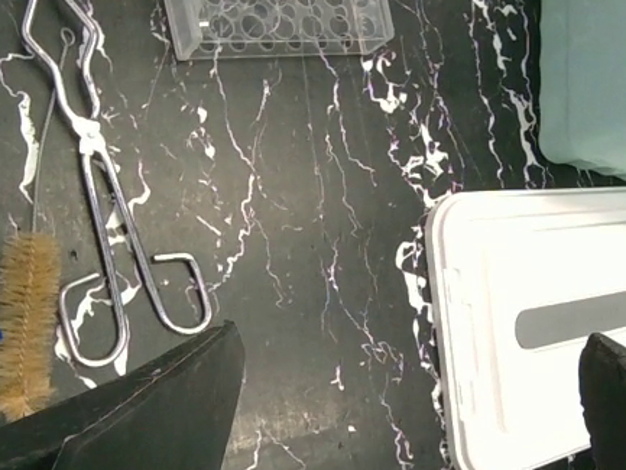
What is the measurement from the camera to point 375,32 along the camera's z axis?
41.7cm

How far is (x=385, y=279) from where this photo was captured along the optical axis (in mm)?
429

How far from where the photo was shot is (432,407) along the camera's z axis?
0.435 m

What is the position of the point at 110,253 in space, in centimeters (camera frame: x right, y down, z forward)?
(-10.6, 1.1, 35.6)

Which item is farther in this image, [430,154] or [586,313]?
[586,313]

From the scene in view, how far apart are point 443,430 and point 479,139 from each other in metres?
0.222

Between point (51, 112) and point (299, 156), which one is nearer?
point (51, 112)

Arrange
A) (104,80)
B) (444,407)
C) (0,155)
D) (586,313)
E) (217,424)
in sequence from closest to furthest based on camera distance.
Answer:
1. (217,424)
2. (0,155)
3. (104,80)
4. (444,407)
5. (586,313)

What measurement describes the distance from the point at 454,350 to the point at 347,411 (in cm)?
8.9

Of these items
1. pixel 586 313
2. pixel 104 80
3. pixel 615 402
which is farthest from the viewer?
pixel 586 313

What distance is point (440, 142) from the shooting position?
461mm

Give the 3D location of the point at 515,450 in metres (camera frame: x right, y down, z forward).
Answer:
(0.152, 0.162, 0.445)

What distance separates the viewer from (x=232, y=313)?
383 millimetres

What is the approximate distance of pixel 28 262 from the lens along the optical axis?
32.9 cm

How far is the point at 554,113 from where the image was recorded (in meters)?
0.481

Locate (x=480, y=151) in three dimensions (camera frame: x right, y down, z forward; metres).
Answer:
(0.131, -0.065, 0.476)

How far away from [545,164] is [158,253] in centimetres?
31.9

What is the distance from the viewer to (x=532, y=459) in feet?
1.478

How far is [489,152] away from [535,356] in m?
0.163

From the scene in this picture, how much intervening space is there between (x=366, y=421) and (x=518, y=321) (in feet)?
0.461

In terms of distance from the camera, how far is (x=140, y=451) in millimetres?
100

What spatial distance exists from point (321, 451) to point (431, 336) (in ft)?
0.368

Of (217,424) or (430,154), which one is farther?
(430,154)
